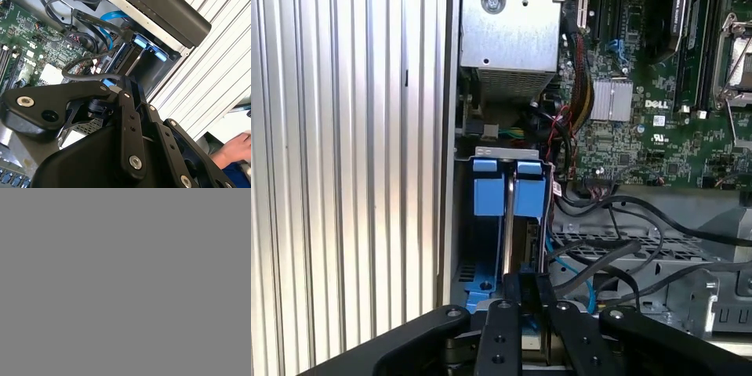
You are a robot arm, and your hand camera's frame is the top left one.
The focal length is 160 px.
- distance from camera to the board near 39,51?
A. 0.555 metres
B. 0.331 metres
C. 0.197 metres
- B
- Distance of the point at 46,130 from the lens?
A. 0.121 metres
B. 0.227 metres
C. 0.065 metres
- C
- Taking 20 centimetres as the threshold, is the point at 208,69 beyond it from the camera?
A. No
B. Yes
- B
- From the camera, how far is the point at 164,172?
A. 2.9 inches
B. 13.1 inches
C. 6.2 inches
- A
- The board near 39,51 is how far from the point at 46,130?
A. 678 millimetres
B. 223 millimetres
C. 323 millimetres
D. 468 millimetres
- C
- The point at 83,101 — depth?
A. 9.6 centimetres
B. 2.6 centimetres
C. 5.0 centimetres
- A
